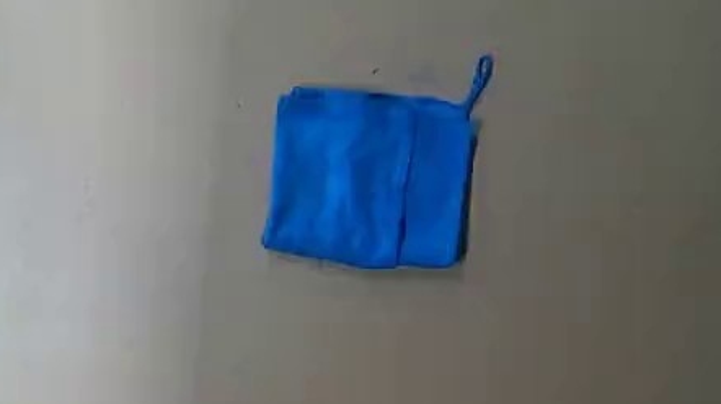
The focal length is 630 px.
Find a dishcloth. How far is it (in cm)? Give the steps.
Location: (371, 176)
Opposite edges: (272, 147), (473, 167)
Size in pixels = √((473 - 272)² + (167 - 147)²) = 202 px
Physical size ≈ 17.8 cm
Depth = focal length · physical size / size in pixels = 630 · 17.8 / 202 = 55.5 cm
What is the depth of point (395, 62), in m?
0.547
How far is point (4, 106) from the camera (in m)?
0.559
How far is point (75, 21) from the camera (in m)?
0.547
